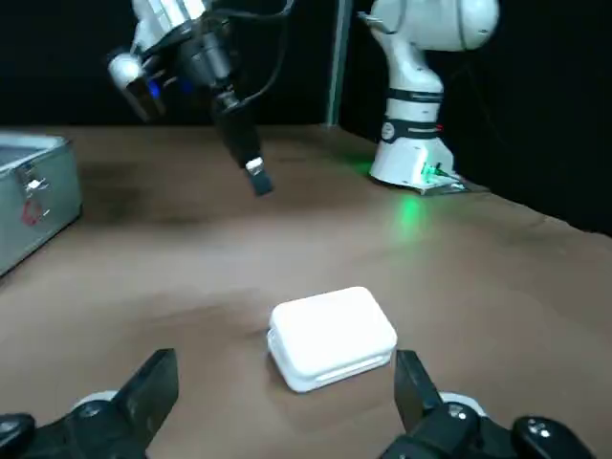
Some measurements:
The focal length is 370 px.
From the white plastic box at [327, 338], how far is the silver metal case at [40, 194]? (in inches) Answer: 16.5 inches
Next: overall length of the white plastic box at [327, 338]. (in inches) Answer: 4.4 inches
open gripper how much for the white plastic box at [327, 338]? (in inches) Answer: 3.1 inches
